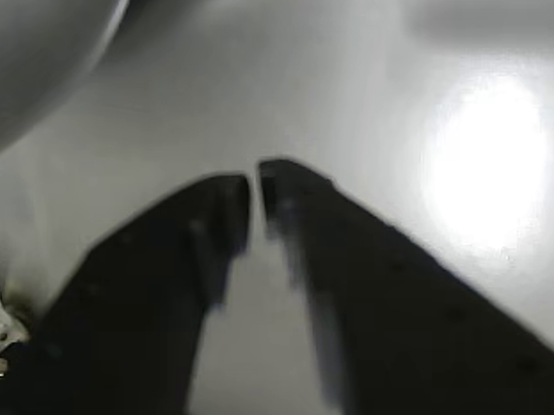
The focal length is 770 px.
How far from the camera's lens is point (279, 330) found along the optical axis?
216 millimetres

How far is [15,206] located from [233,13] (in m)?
0.141

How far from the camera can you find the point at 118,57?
0.192 metres

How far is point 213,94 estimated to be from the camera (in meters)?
0.179

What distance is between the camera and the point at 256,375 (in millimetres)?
236

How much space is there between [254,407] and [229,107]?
0.112 meters

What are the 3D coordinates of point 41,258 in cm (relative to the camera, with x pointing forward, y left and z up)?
(27.5, 8.8, -1.8)

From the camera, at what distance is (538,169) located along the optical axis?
138 millimetres

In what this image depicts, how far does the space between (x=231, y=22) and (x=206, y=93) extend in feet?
0.073

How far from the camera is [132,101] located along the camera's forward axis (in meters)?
0.199

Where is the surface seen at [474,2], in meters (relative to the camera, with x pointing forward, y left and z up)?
(0.129, -0.035, 0.037)

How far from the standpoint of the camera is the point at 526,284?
0.505 ft

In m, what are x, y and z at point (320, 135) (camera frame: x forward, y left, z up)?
(0.167, -0.009, 0.016)

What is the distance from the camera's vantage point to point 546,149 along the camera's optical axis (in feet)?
0.445

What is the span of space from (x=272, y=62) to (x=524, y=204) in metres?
0.061

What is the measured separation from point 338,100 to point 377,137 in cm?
1.1

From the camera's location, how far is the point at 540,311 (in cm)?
15.5

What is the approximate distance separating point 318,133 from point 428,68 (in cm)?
3.3
